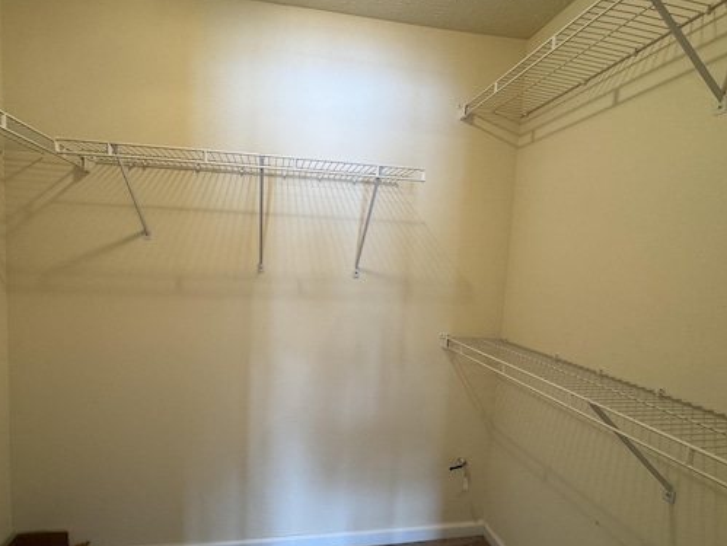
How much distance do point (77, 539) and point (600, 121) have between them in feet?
9.44

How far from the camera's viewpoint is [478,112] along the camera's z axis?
176 centimetres

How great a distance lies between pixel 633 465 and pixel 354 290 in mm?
1201

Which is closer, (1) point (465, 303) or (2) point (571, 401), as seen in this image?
(2) point (571, 401)

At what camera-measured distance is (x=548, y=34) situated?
1688 millimetres

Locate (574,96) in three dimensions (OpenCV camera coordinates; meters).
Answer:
(0.86, -0.72, 1.51)

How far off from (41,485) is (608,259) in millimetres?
2566

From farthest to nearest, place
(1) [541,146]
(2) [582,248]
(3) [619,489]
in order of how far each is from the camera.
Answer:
1. (1) [541,146]
2. (2) [582,248]
3. (3) [619,489]

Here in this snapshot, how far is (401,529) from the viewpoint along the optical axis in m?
1.69

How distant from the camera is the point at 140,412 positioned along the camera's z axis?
4.51 feet

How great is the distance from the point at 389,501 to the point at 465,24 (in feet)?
7.93

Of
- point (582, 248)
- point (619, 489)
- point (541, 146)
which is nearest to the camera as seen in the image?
point (619, 489)

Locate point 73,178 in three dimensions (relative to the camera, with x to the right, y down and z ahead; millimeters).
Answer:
(-1254, -403, 1303)

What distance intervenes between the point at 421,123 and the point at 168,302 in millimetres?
1490

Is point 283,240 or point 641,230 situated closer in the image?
point 641,230

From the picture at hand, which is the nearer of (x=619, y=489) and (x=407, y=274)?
(x=619, y=489)

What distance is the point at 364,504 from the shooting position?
1643 millimetres

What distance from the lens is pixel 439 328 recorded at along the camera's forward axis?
5.68 ft

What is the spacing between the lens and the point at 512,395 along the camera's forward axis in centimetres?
171

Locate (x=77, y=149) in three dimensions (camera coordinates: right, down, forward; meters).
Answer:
(-1.23, -0.52, 1.31)

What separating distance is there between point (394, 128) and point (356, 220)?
481 mm

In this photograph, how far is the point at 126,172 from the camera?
1226 millimetres

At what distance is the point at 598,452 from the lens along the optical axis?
49.7 inches
